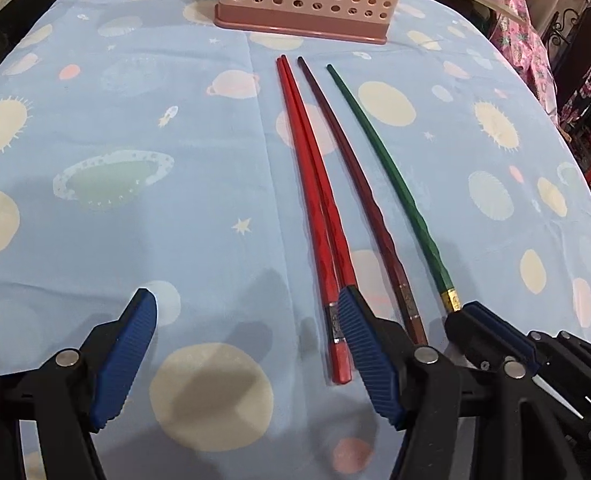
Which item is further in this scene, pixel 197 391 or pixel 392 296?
pixel 392 296

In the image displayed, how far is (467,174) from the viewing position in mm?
231

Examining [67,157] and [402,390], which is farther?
[67,157]

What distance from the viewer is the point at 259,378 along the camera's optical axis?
0.140m

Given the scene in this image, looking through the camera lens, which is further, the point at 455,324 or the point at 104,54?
the point at 104,54

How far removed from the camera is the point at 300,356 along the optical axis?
0.148m

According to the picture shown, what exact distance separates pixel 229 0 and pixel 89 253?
248 millimetres

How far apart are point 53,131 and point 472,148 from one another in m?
0.327

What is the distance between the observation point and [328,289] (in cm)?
16.2

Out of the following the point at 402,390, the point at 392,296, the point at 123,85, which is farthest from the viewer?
the point at 123,85

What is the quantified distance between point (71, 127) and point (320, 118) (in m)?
0.175

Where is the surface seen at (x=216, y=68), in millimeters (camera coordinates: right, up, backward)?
(-58, 132, -225)

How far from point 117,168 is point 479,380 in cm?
20.0

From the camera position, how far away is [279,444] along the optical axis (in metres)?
0.127

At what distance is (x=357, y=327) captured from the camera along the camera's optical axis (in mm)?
106

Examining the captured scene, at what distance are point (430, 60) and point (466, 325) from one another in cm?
29.0

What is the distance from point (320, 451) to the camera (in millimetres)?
129

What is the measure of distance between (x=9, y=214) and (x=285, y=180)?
0.556 feet

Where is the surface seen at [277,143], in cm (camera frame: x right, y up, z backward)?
(-1.1, 6.1, -20.2)

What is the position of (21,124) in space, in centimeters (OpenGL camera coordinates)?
(-19.5, 7.9, -16.4)

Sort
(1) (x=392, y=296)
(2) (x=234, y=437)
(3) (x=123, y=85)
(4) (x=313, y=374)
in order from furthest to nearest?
(3) (x=123, y=85)
(1) (x=392, y=296)
(4) (x=313, y=374)
(2) (x=234, y=437)

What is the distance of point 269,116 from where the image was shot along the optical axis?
8.32 inches

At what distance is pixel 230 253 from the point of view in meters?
0.163
